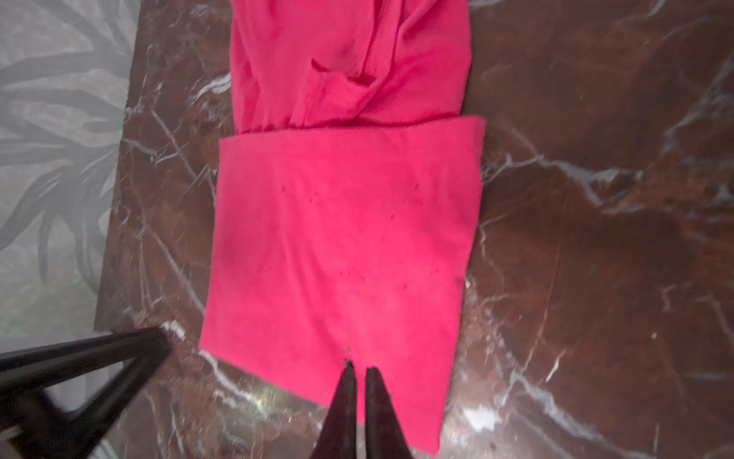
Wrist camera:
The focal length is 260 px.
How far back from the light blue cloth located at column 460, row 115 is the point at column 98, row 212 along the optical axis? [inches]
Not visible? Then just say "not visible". not visible
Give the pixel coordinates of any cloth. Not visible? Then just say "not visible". column 341, row 238
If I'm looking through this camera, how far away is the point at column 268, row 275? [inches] 9.0 inches
